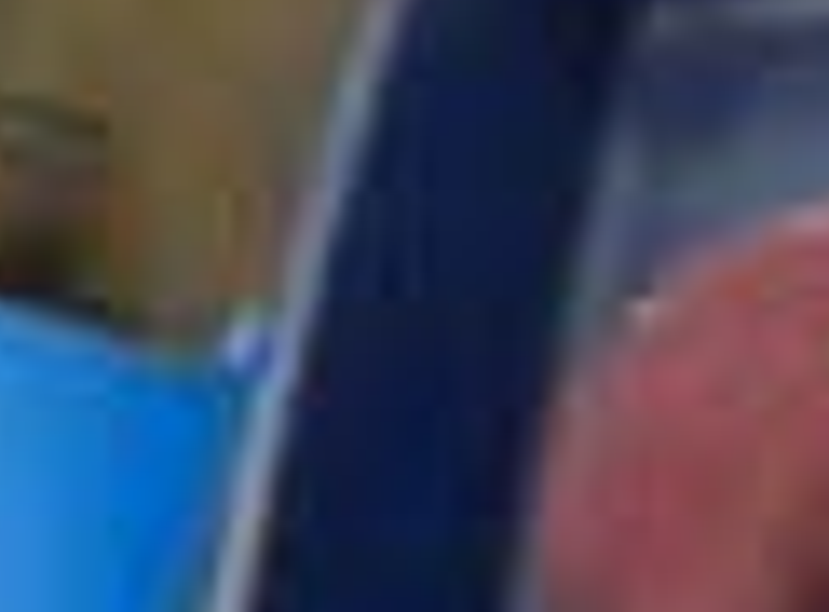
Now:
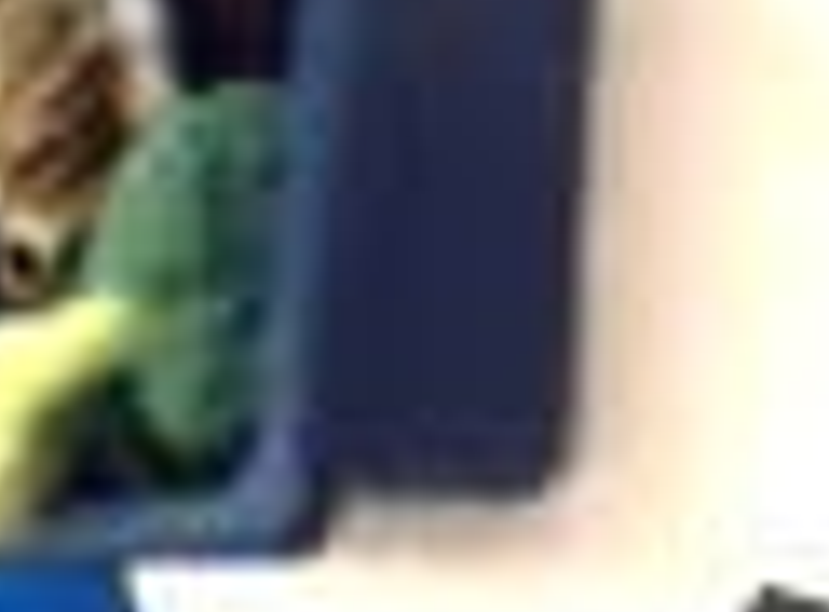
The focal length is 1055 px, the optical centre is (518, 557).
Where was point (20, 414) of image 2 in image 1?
moved
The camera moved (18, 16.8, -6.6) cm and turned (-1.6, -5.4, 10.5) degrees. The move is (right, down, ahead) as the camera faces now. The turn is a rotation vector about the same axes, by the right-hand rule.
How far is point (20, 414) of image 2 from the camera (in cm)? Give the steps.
Match in image 1: it moved, so can't triangulate
Depth ≈ 23.6 cm
